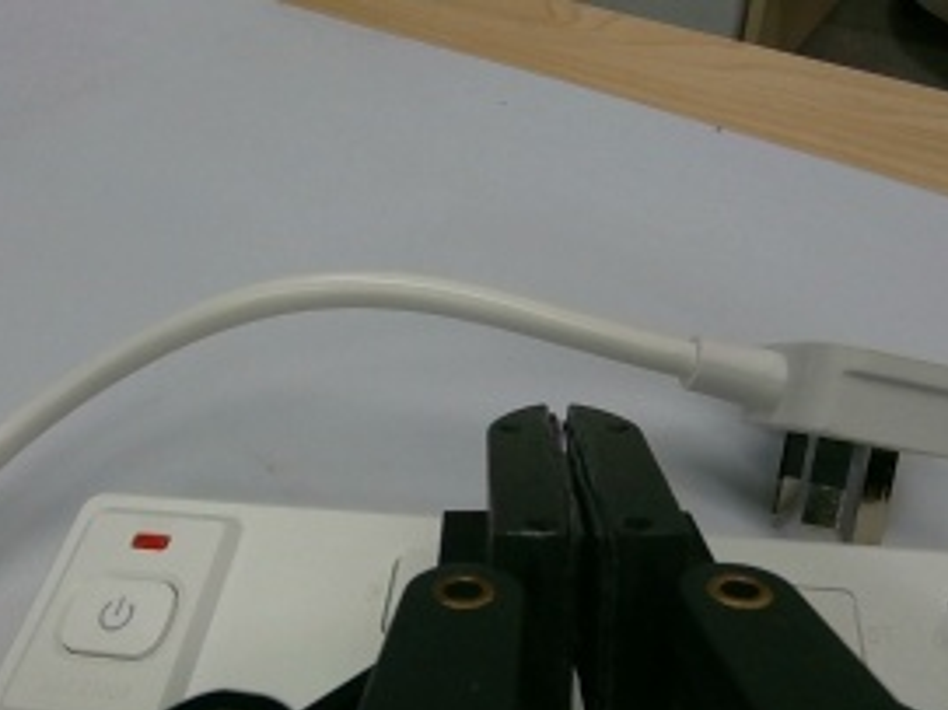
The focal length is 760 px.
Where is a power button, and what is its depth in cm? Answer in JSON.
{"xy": [120, 613], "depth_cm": 12.4}
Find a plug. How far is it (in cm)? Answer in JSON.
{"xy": [862, 403], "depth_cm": 13.1}
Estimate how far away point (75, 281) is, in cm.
21.9
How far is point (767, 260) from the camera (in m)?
0.203
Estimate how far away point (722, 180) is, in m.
0.227
